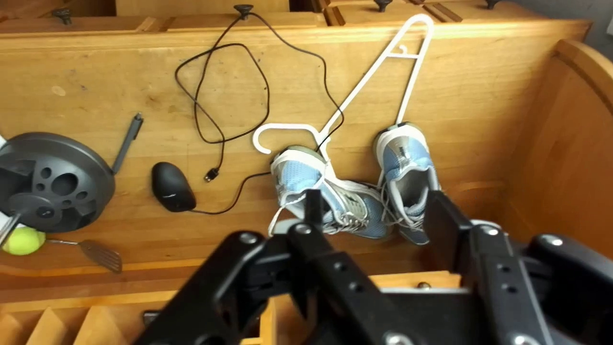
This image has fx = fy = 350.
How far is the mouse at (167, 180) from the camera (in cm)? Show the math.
Actual size: about 10.0 cm
Edges: (159, 162), (181, 212)
Size in the image = sqrt((181 - 159)^2 + (212 - 162)^2) = 55 px
Distance from the camera = focal length * actual size / size in the image = 350 * 10.0 / 55 = 63.6 cm
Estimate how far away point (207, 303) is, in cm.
8.8
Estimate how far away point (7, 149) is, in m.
0.534
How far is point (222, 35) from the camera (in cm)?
47.6
